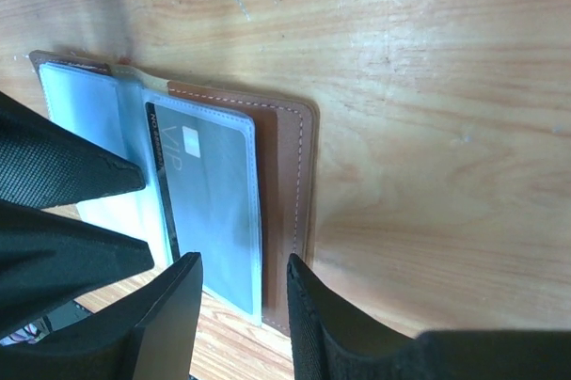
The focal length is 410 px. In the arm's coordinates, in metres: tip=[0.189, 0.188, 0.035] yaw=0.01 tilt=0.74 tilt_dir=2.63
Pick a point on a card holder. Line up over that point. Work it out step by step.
Card holder: at (186, 140)
Where the gripper would land: (259, 248)
Offset right in the picture ≈ -0.034 m
Offset up in the picture ≈ 0.037 m
Picture right, in the arm's axes = (cos(yaw), sin(yaw)) = (cos(0.01), sin(0.01)) = (1.000, 0.010)
Picture up, in the arm's axes = (-sin(yaw), cos(yaw)) = (-0.010, 1.000)
Move = offset right × picture right + offset up × picture up = -0.034 × (1.000, 0.010) + 0.037 × (-0.010, 1.000) = (-0.034, 0.037) m
Goal = tip + move = (0.189, 0.188) + (-0.034, 0.037) = (0.155, 0.225) m
Length of the move = √((-0.034)² + 0.037²) = 0.050 m
Lined up before moving (within 0.02 m)? 0.050 ≥ 0.02, so no
